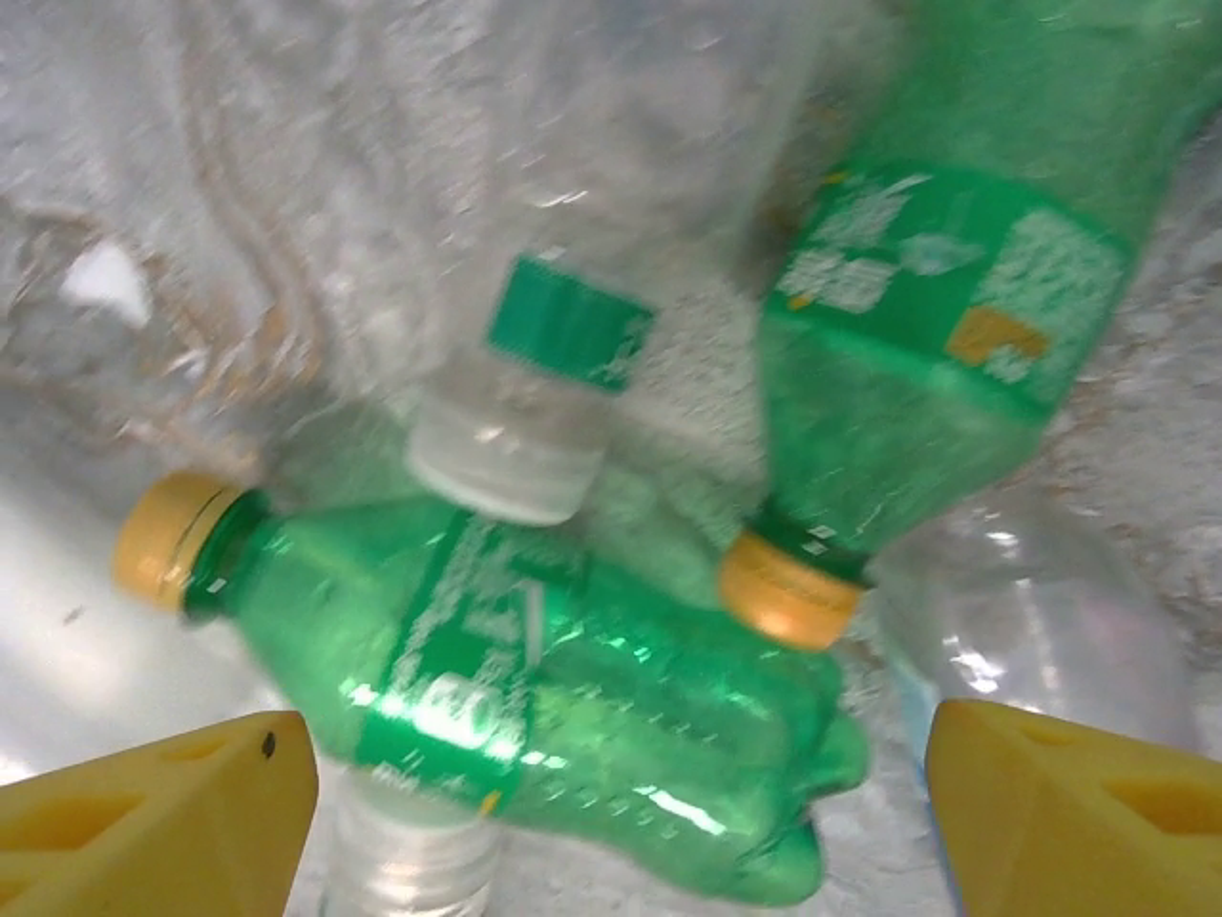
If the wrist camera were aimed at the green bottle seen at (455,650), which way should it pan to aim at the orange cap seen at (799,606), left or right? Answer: right
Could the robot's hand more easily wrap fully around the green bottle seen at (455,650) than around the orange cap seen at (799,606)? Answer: no
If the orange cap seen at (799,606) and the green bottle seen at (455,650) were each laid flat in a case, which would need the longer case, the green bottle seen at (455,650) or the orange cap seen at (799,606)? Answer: the green bottle
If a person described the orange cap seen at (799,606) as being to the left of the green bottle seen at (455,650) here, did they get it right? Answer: no
